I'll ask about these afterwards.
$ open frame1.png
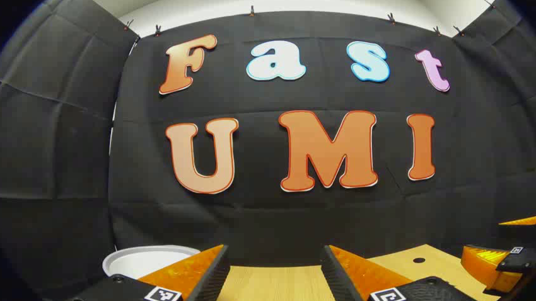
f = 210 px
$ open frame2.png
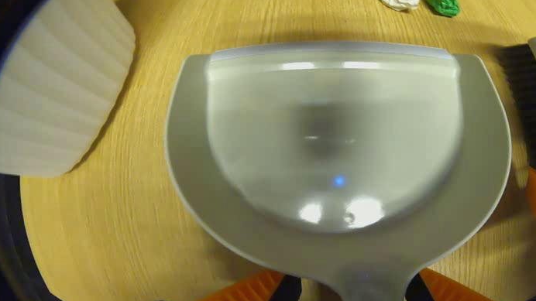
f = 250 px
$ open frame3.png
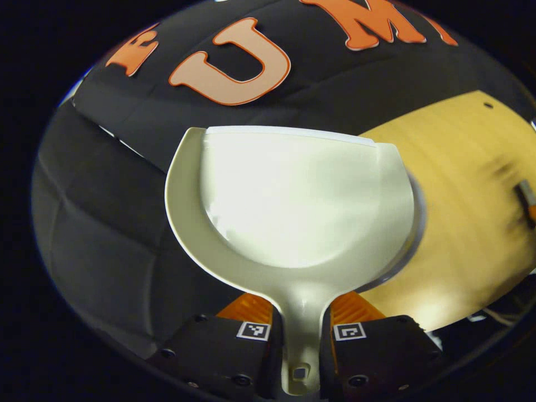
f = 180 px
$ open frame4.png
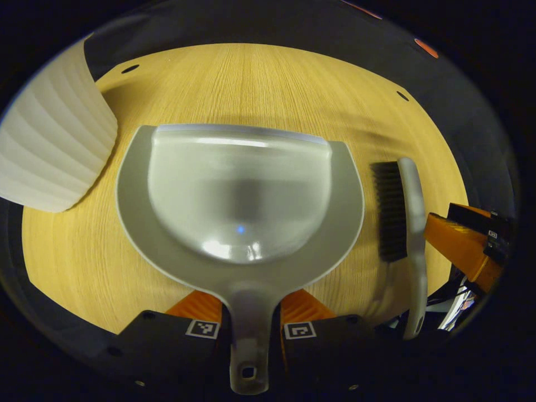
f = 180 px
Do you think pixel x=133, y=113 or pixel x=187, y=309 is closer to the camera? pixel x=187, y=309
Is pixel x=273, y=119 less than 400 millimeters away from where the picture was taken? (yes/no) yes
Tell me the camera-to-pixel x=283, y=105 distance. 204 millimeters
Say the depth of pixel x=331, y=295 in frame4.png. 148 millimeters
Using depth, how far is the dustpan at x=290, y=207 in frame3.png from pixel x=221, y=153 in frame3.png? 73 millimeters
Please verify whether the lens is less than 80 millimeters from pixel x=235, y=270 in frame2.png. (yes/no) no
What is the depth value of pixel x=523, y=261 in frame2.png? 87 millimeters
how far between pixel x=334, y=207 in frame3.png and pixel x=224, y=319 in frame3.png 111 millimeters
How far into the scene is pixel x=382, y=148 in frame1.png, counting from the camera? 641 millimeters
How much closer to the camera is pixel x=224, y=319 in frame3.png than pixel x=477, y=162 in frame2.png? 35 millimeters
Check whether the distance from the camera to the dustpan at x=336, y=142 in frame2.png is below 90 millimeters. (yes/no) no
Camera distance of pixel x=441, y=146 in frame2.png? 119 millimeters
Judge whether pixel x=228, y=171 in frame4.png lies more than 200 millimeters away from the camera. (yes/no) no
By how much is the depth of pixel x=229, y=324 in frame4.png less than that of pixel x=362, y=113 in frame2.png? 60 millimeters
